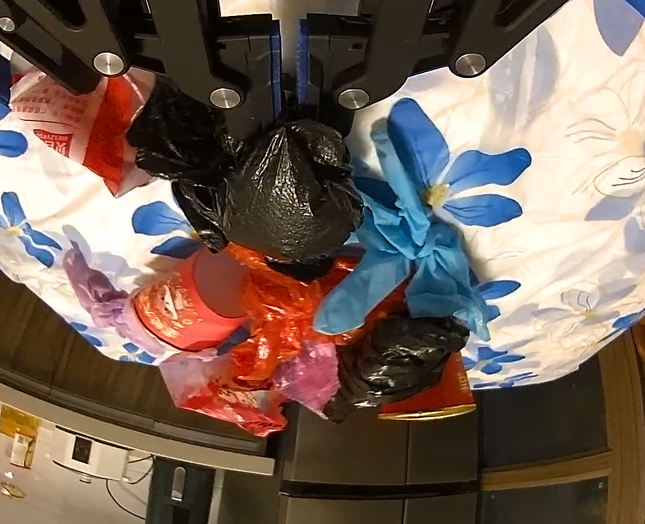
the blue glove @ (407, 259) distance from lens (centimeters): 19.2
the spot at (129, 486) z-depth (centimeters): 108.2
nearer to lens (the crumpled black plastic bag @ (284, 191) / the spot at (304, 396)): crumpled black plastic bag @ (284, 191)
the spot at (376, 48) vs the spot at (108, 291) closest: spot at (376, 48)
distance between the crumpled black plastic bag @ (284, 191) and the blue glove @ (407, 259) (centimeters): 11.5
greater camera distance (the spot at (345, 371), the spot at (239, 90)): spot at (345, 371)
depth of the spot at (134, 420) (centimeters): 80.2
